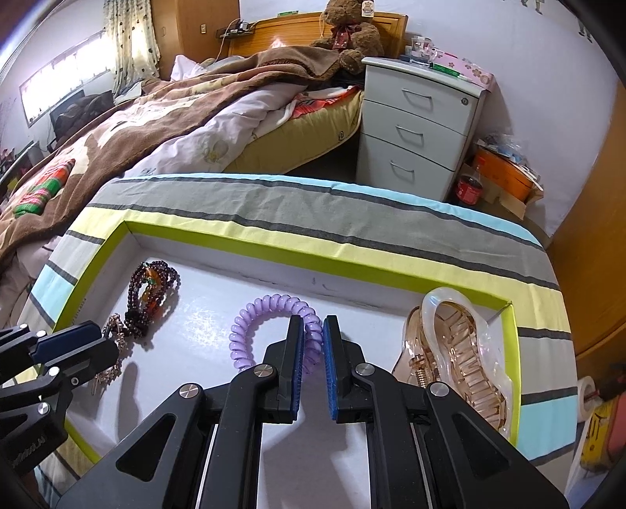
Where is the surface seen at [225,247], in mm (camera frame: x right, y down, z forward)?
(-51, -9, 136)

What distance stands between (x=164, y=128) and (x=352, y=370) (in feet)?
2.38

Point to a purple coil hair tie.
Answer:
(266,325)

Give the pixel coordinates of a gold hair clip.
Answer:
(116, 371)

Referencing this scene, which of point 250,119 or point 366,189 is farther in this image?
point 250,119

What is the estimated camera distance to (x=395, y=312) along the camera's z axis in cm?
13.4

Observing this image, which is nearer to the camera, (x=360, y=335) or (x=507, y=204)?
(x=360, y=335)

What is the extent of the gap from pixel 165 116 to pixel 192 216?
2.359ft

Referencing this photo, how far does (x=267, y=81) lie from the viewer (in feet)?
1.79

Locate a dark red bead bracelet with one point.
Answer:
(151, 298)

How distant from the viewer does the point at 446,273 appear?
0.15 metres

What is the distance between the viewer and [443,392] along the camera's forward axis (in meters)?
0.06

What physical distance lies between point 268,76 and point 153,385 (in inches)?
29.46

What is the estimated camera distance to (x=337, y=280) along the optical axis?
13.1cm

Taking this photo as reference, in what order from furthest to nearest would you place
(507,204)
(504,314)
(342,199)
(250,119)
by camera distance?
(507,204), (250,119), (342,199), (504,314)

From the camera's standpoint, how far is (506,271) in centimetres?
15.4

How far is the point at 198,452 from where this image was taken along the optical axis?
4.7 cm

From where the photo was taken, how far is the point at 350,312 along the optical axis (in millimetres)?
136

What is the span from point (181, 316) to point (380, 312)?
12.2 centimetres

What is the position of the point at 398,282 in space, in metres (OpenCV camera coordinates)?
(0.046, 0.010, 0.120)
